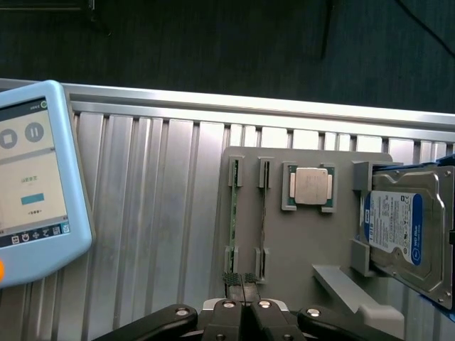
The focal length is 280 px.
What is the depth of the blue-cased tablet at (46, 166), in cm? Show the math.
True size ≈ 22.7 cm
Edge pixels: (46, 81), (46, 275)
Size in the image = 275 - 81 = 194 px
Distance = focal length · true size / size in the image = 280 · 22.7 / 194 = 32.8 cm
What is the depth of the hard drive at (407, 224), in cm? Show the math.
True size ≈ 10.3 cm
Edge pixels: (407, 166), (407, 285)
Size in the image = 285 - 166 = 119 px
Distance = focal length · true size / size in the image = 280 · 10.3 / 119 = 24.2 cm
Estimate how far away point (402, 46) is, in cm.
123.2
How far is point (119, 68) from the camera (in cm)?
122.7
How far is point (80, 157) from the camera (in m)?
0.363
